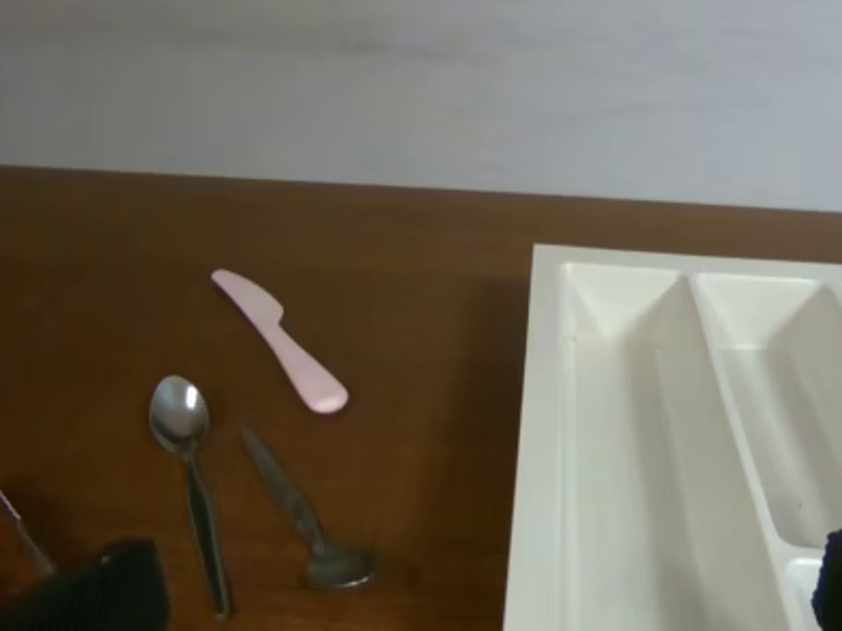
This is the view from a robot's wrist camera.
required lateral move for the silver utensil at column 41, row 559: left
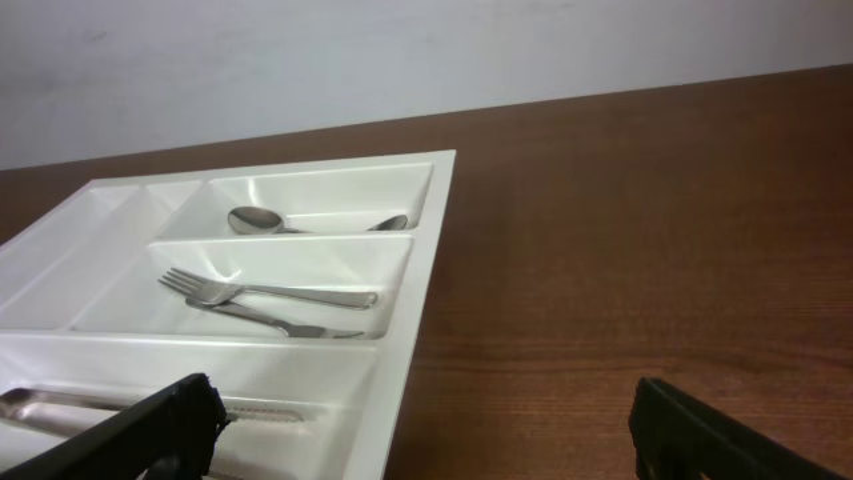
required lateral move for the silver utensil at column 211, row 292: left
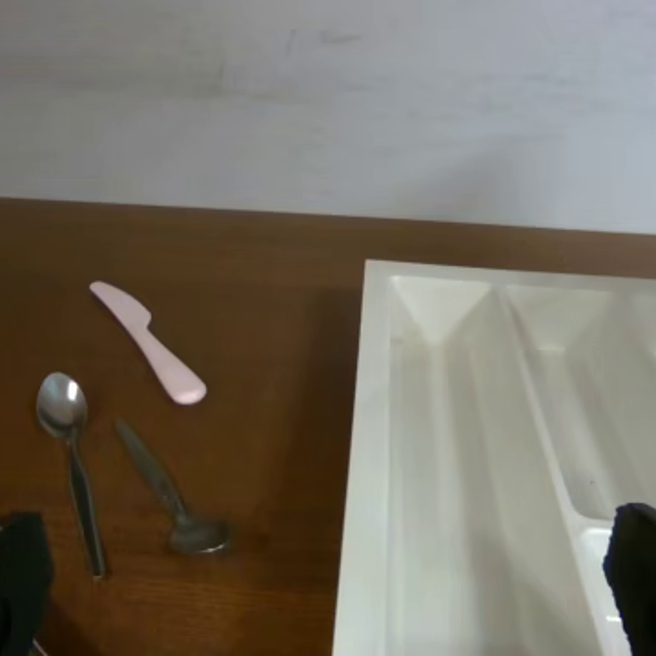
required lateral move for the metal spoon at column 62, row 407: left
